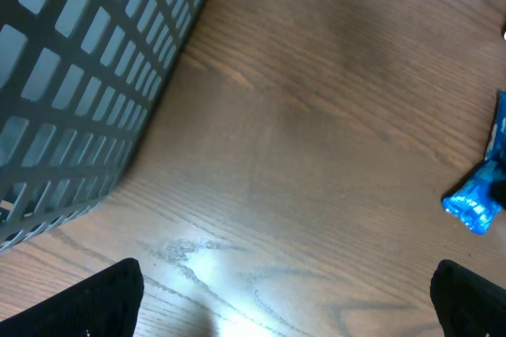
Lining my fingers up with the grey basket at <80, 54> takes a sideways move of 11.9cm to the left.
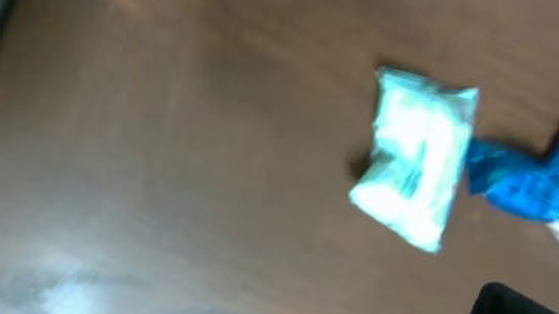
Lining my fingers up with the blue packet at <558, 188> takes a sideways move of 23.7cm to the right.
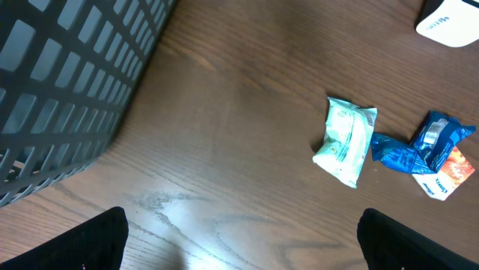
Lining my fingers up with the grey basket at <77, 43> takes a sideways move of 11.9cm to the left.
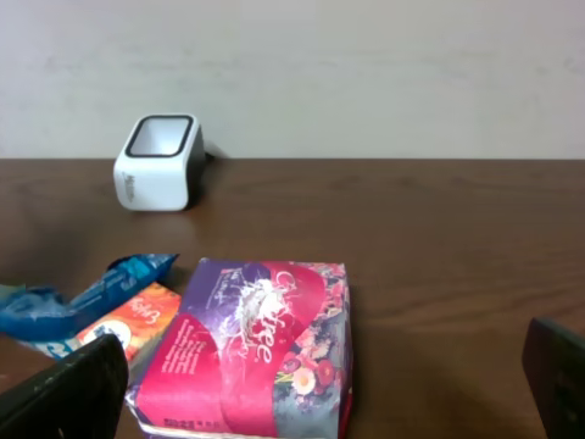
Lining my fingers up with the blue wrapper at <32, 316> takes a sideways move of 19.7cm to the left.
